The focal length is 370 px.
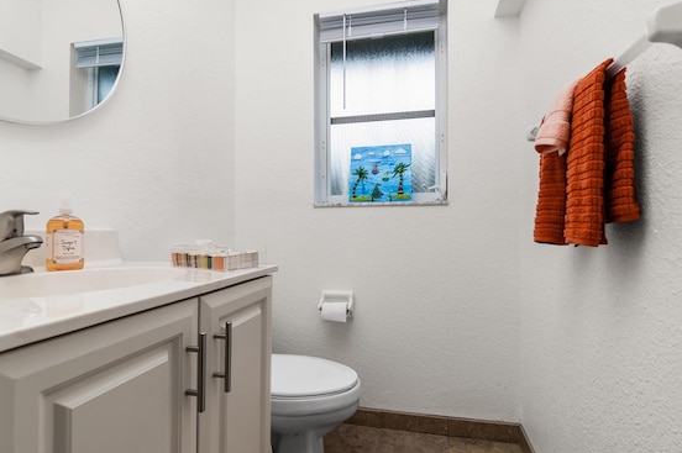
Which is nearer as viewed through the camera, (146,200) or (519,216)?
(146,200)

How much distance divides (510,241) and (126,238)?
1462 mm

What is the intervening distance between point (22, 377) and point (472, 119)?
165 cm

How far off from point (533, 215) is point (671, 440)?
87cm

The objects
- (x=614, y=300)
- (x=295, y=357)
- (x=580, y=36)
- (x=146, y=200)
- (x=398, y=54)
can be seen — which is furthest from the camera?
(x=398, y=54)

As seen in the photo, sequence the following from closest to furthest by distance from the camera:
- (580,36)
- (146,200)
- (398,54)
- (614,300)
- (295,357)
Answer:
(614,300) → (580,36) → (146,200) → (295,357) → (398,54)

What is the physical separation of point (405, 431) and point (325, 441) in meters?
0.36

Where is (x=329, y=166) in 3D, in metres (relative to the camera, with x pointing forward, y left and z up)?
(1.86, 0.06, 0.31)

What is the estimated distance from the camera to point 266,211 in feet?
5.95

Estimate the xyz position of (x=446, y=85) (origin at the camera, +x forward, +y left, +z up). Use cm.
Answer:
(168, -49, 65)

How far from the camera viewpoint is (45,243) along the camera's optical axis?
92 cm

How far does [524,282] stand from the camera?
4.91 ft

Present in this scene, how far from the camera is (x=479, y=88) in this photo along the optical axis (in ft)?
5.23

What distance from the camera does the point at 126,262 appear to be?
113 centimetres

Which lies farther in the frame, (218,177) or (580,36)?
(218,177)

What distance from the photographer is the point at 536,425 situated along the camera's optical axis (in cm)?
133

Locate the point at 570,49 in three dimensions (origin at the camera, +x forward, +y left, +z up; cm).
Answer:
(103, -65, 50)

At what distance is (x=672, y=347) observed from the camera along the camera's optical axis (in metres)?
0.60

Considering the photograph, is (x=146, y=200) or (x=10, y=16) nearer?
(x=10, y=16)

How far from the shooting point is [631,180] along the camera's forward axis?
66cm

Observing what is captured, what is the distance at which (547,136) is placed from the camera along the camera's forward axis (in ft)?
2.68

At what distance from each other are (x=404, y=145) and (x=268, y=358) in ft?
3.98

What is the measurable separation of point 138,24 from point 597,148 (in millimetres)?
1398
